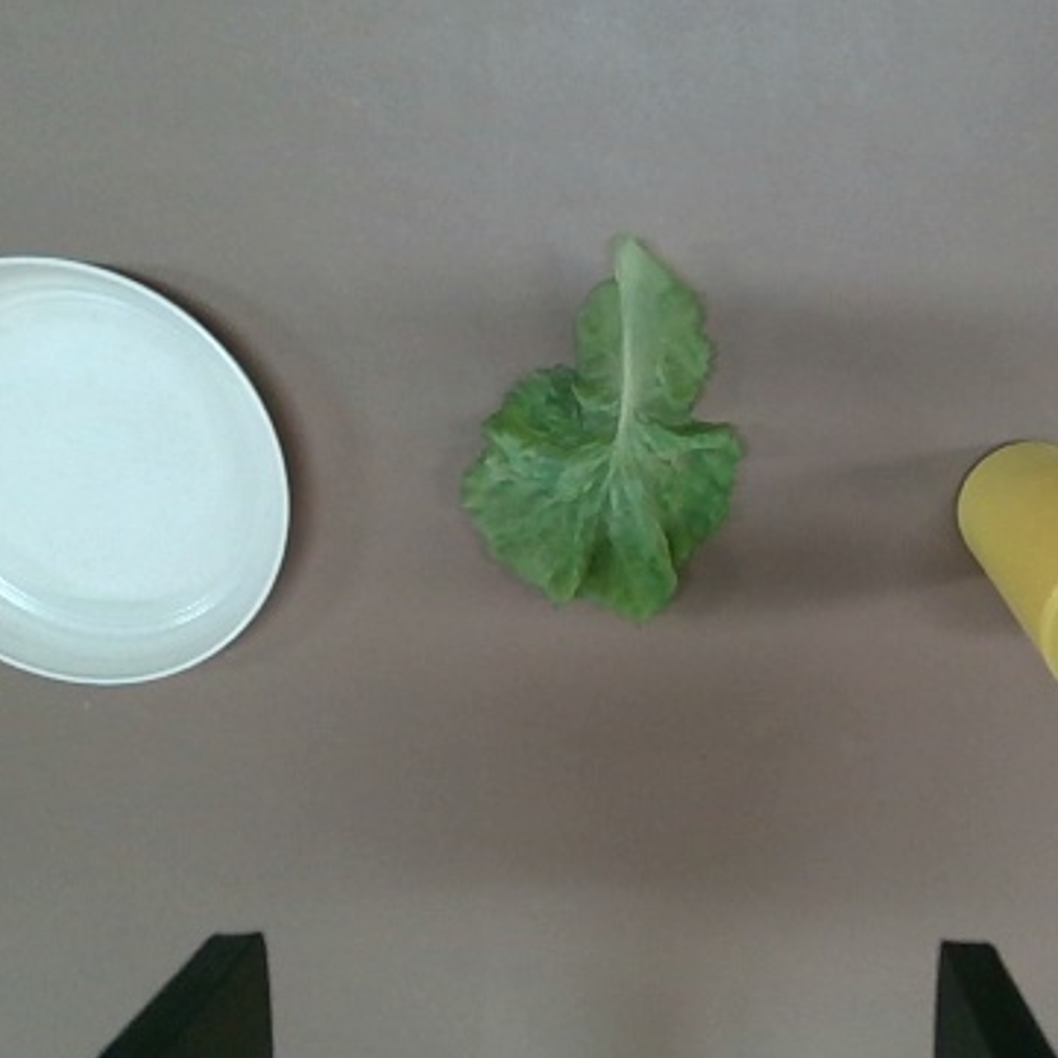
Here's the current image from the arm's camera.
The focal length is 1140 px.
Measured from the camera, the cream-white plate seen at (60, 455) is 52 cm away.
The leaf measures 11 cm across.
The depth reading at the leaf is 52 cm.
